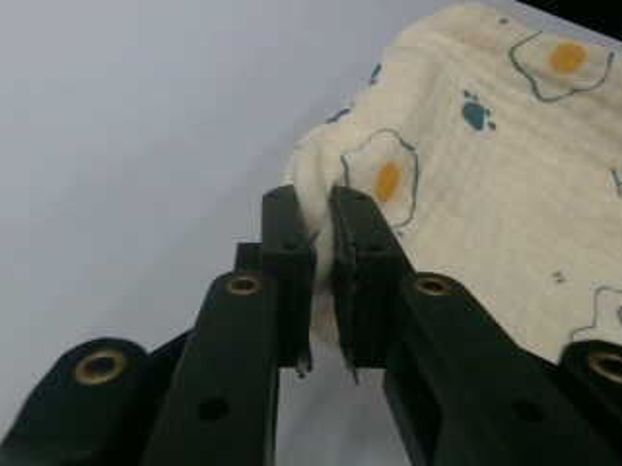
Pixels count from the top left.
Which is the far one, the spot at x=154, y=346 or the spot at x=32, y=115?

The spot at x=32, y=115.

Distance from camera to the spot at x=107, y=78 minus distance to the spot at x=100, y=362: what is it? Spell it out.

Six inches.

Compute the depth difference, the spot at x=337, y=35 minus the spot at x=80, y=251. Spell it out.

Three inches.

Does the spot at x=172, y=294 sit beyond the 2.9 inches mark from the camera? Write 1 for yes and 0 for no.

1

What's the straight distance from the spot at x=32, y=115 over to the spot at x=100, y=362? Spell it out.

Seven inches.

